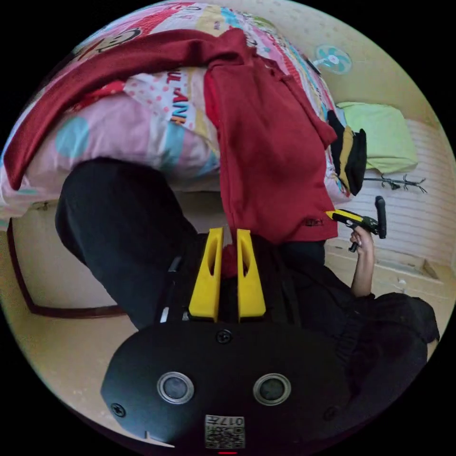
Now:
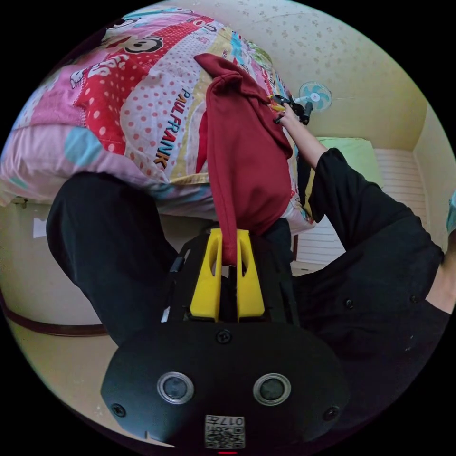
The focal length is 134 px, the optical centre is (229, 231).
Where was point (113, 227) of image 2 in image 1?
[111, 210]
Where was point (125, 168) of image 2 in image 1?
[120, 146]
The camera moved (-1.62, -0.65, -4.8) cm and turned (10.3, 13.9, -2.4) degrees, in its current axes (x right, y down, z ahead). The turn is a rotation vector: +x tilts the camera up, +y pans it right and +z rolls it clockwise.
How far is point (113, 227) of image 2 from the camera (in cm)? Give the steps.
Same point in image 1: (111, 210)
Lens distortion: too large to triangulate
Depth ≈ 13.8 cm
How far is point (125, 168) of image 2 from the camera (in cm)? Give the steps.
Same point in image 1: (120, 146)
Lens distortion: too large to triangulate
Depth ≈ 15.0 cm
